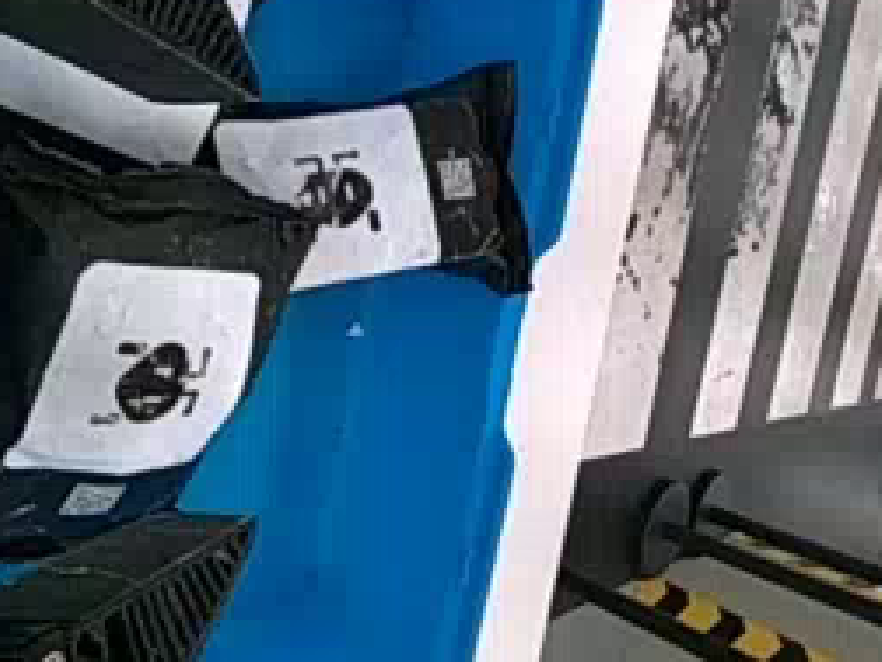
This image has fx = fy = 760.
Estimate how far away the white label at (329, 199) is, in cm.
24.0
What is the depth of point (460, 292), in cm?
30.4
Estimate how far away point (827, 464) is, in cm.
407.6
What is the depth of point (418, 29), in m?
0.308
